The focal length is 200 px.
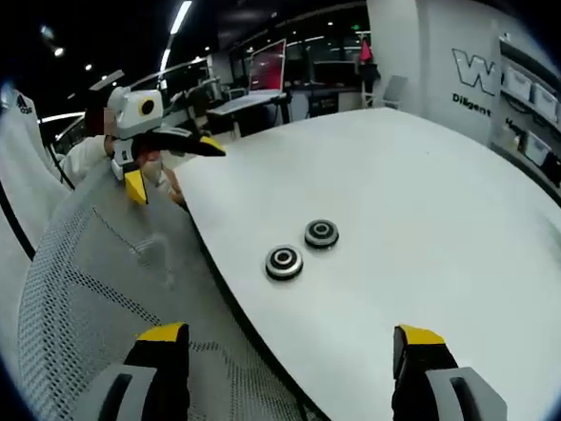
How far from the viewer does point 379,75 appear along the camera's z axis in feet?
5.913

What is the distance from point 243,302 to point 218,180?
0.287 metres

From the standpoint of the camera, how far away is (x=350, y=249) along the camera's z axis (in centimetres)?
23.9

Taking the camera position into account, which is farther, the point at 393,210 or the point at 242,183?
the point at 242,183

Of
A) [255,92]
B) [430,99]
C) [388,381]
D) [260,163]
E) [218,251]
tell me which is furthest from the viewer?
[430,99]

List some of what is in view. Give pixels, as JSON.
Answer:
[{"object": "mesh chair seat", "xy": [110, 290]}]

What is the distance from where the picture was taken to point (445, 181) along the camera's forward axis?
1.100 ft

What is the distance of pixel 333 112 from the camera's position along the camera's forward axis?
2182mm

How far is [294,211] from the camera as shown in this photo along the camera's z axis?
12.04 inches

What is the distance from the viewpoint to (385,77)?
1.758m

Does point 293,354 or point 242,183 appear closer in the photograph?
point 293,354

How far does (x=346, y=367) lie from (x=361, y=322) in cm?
4.9

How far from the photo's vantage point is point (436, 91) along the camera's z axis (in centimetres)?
137.1

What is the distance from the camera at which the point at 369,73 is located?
183.4 centimetres

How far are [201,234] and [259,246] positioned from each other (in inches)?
3.97

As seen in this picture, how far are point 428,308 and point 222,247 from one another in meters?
0.273

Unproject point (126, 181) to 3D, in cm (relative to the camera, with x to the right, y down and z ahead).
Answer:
(-19.1, -4.1, 19.4)

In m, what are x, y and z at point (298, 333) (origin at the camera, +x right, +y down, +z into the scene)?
(0.016, 0.119, 0.168)
